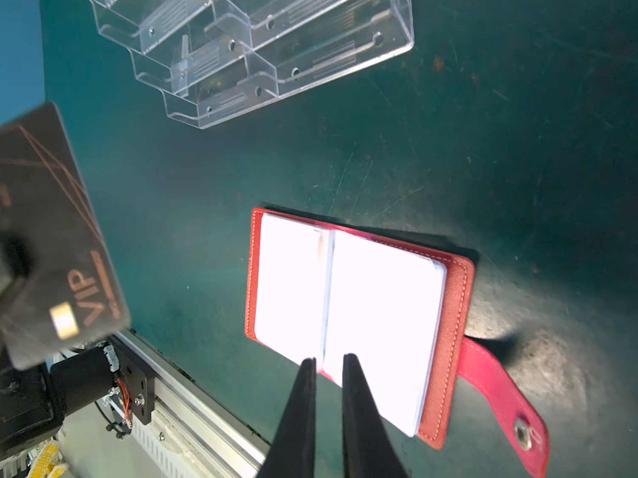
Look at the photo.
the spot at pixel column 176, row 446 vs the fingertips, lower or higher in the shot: lower
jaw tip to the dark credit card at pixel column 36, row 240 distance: 4 inches
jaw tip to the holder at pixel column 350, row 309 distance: 4 inches
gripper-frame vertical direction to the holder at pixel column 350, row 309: down
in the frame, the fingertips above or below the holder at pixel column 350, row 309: below
